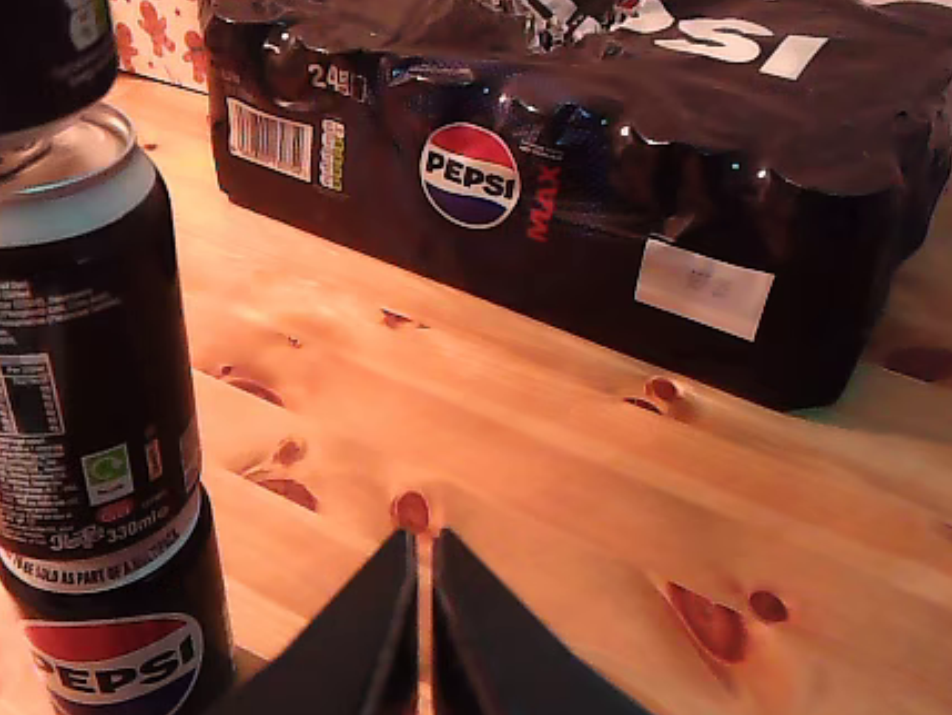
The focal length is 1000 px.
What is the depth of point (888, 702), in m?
0.37
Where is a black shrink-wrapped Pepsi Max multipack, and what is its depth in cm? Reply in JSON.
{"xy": [682, 160], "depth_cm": 45.8}
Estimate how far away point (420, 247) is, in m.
0.57
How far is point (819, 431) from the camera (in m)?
0.48
